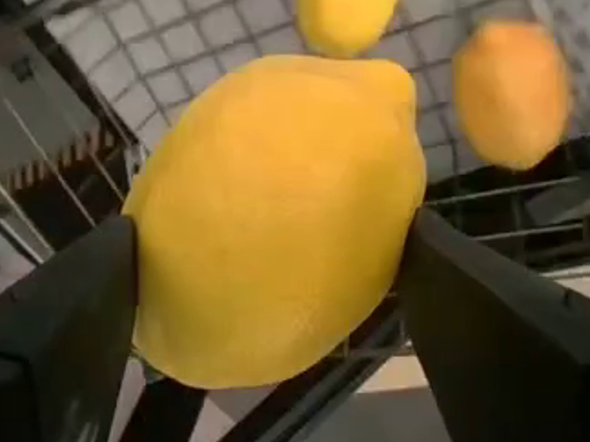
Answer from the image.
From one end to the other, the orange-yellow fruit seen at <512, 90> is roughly 7.4 cm.
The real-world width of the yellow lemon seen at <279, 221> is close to 4.8 cm.
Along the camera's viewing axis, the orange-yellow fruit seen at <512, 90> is 27.2 cm out.
